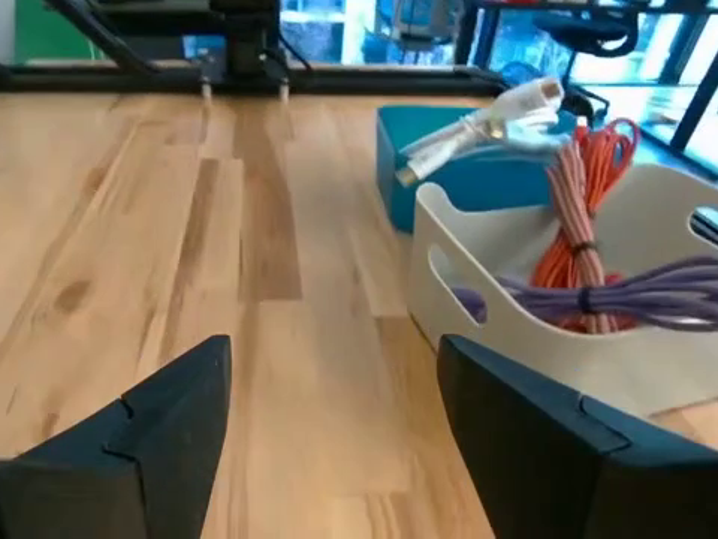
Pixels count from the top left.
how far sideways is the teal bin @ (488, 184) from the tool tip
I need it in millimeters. 126 mm to the right.
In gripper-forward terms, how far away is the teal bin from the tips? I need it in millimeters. 252 mm.
